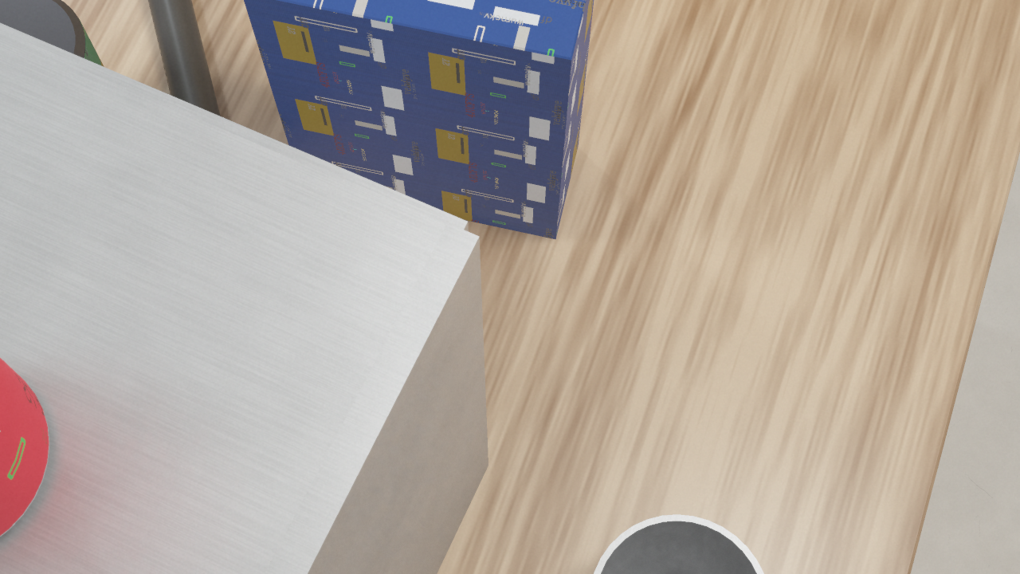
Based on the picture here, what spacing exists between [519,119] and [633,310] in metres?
0.157

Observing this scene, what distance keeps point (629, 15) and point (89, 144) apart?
1.475ft

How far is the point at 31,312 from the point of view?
17.87 inches

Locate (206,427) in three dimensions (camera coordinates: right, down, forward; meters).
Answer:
(-0.095, 0.044, 0.440)

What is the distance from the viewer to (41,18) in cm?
72.3

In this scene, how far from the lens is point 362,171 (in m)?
0.773

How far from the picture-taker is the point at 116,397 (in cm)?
44.4

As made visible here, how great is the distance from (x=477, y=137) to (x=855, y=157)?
0.247 meters

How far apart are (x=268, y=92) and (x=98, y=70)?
34.8cm

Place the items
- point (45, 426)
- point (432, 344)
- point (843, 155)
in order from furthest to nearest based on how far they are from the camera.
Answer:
point (843, 155), point (432, 344), point (45, 426)

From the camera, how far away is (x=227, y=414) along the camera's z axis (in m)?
0.442

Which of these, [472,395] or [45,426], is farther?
[472,395]

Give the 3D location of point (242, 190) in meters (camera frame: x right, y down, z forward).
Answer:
(-0.090, -0.032, 0.470)

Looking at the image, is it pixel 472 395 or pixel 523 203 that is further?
pixel 523 203

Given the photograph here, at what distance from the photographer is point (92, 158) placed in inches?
18.67

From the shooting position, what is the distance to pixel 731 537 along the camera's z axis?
2.148ft

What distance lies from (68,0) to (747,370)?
0.464 m

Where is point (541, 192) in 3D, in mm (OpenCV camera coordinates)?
(17, -50, 745)

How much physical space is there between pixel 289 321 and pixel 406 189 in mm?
335

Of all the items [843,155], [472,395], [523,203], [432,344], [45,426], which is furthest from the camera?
[843,155]

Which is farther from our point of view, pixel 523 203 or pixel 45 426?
pixel 523 203

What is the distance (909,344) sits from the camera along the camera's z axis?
777mm

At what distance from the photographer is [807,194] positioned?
2.657ft
